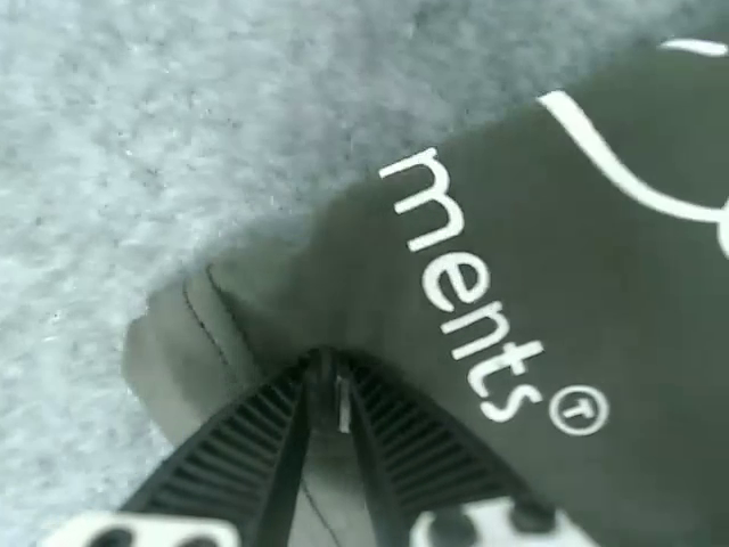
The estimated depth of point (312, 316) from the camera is 0.117 m.
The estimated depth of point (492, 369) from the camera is 0.115 m.
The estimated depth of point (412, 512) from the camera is 0.081 m.
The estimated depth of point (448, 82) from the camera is 0.113 m.
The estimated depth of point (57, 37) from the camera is 0.116 m.
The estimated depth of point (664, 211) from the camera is 0.106 m.
